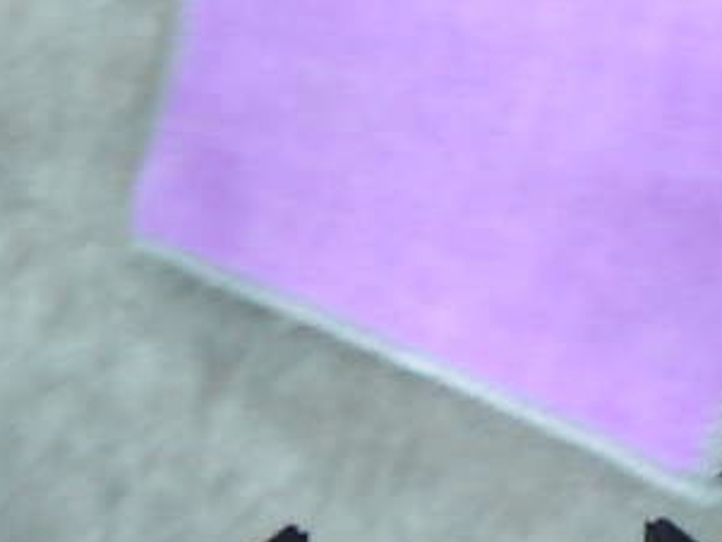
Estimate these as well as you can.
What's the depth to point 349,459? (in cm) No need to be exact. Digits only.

31

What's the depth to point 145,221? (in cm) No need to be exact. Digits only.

37

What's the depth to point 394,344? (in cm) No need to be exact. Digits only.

30

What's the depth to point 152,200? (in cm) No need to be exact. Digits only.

36

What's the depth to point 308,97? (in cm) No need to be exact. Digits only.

33

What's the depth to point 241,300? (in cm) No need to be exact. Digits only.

35

